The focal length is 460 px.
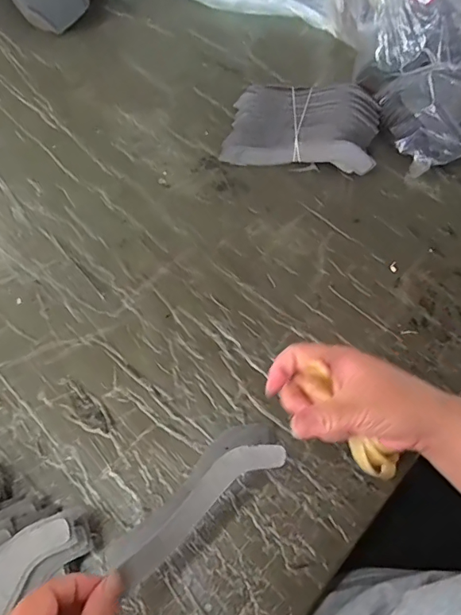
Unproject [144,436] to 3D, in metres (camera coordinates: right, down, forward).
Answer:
(-0.077, 0.115, 0.405)

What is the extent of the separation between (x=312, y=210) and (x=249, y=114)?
0.506 ft

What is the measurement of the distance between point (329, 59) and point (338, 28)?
0.139 ft

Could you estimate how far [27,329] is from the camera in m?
0.45

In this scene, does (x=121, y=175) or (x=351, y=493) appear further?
(x=121, y=175)

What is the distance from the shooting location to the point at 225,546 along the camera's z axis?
0.36 m

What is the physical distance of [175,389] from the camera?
0.43 m

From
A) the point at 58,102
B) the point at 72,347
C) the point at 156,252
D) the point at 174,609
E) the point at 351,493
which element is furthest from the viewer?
the point at 58,102

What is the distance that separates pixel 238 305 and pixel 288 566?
238 millimetres

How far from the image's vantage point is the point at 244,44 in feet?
2.22

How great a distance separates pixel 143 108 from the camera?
0.61 meters

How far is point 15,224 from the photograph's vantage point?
514mm

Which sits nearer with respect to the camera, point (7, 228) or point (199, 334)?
point (199, 334)

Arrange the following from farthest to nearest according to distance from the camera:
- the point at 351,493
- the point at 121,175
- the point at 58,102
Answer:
the point at 58,102 → the point at 121,175 → the point at 351,493

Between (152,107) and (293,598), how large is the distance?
22.83 inches

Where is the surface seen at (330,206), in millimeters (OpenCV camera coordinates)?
(118, -119, 540)

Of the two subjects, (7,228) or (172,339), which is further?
(7,228)

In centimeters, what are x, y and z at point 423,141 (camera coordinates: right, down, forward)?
(23.5, -20.2, 55.6)

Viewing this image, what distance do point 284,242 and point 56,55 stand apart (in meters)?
0.46

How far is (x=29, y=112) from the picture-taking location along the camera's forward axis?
1.979ft

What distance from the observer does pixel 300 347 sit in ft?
1.19

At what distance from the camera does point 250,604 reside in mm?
345

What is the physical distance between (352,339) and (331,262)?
9.2cm
